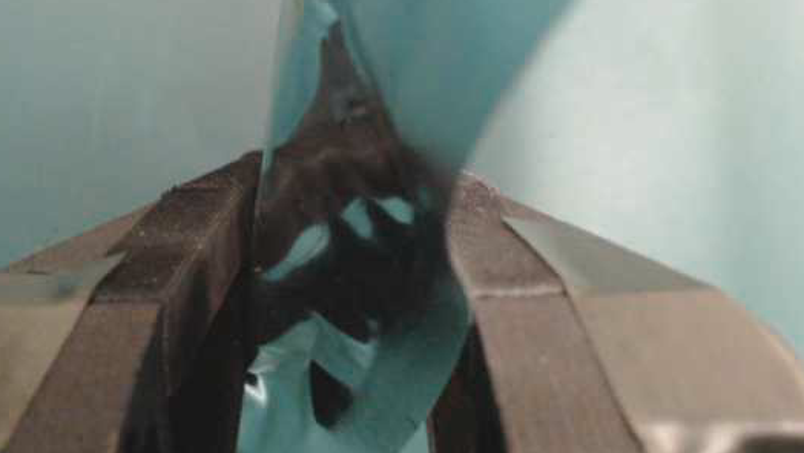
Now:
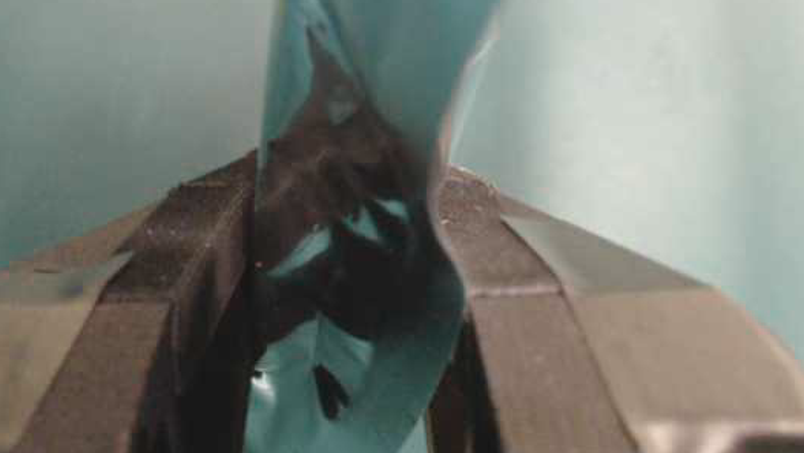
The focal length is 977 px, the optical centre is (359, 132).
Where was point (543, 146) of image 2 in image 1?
[530, 145]
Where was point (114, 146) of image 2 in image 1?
[95, 146]
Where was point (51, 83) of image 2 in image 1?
[32, 84]
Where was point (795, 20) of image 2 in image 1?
[783, 20]
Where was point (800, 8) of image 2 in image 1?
[787, 7]
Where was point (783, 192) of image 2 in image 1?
[773, 190]
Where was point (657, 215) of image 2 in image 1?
[646, 214]
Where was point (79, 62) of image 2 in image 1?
[60, 63]
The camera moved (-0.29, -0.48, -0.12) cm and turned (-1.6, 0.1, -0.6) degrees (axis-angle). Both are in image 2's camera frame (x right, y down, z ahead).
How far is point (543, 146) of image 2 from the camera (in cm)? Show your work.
Match in image 1: (530, 145)
Lens distortion: small
Corrected for the turn = (530, 145) rotated by (1.6, -0.1, 0.6) degrees = (528, 119)
Parallax in y = 119 - 146 = -27 px
Pixels from centre = 119 - 132 = -13 px
Depth = (focal length * move down - pixels from centre * move ahead) / parallax = (977 * (-0.48) - (-13) * (-0.12)) / (-27) = (-468.96 - 1.56) / (-27) = -470.52 / (-27) = 17.4 cm
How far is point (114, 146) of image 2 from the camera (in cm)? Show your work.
Match in image 1: (95, 146)
Lens distortion: small
Corrected for the turn = (95, 146) rotated by (1.6, -0.1, 0.6) degrees = (93, 116)
Parallax in y = 116 - 146 = -30 px
Pixels from centre = 116 - 132 = -16 px
Depth = (focal length * move down - pixels from centre * move ahead) / parallax = (977 * (-0.48) - (-16) * (-0.12)) / (-30) = (-468.96 - 1.92) / (-30) = -470.88 / (-30) = 15.7 cm
